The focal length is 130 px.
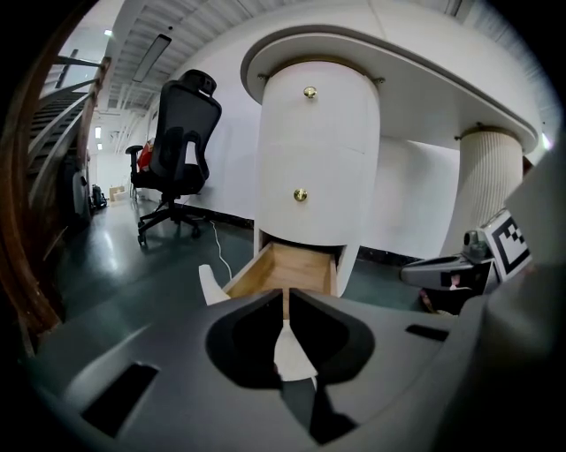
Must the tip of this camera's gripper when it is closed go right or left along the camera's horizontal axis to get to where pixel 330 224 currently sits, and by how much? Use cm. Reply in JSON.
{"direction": "right", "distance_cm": 9.3}

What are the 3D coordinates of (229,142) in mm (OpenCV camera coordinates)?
(-448, -693, 943)

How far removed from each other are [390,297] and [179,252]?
110.3 centimetres

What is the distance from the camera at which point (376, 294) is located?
46.3 cm

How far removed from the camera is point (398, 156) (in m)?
0.524

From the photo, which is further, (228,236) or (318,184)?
(228,236)

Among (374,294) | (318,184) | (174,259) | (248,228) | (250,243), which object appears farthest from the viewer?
(248,228)

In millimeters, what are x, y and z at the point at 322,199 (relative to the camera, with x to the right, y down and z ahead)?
(79, -57, 267)

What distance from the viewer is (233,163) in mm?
977

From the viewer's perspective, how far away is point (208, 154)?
3.558 feet

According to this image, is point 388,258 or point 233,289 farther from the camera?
point 388,258

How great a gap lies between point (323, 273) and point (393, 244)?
54.3 cm

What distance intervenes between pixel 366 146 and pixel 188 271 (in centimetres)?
79.8

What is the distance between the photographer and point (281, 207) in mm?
298

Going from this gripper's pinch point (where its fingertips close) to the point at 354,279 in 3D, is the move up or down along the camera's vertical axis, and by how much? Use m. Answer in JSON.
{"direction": "down", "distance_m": 0.194}

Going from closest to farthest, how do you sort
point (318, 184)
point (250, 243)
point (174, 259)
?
1. point (318, 184)
2. point (174, 259)
3. point (250, 243)

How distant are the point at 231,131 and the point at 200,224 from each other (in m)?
0.850

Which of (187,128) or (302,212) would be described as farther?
(187,128)

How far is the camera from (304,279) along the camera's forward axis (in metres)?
0.447

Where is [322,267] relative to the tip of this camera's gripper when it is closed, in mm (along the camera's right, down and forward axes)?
(119, 81, 314)

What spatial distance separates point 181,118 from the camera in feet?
1.896

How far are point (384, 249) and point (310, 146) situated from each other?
29.31 inches

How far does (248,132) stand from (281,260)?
0.931 meters

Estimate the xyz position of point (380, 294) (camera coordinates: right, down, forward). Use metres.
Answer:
(0.413, 0.291, 0.461)

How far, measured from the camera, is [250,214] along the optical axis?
1014 millimetres

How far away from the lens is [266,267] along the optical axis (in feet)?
1.439

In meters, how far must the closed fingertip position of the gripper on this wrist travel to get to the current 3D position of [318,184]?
0.214
